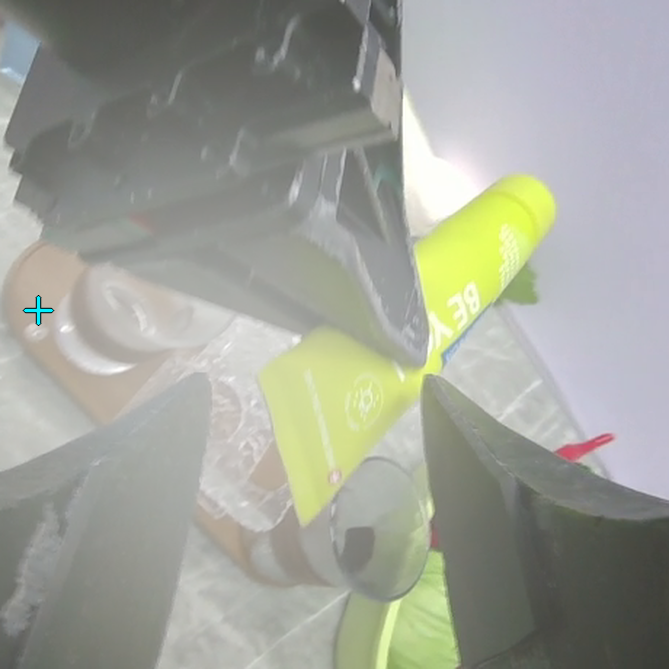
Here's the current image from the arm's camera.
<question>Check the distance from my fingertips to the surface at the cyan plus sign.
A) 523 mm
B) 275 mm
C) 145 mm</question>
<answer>B) 275 mm</answer>
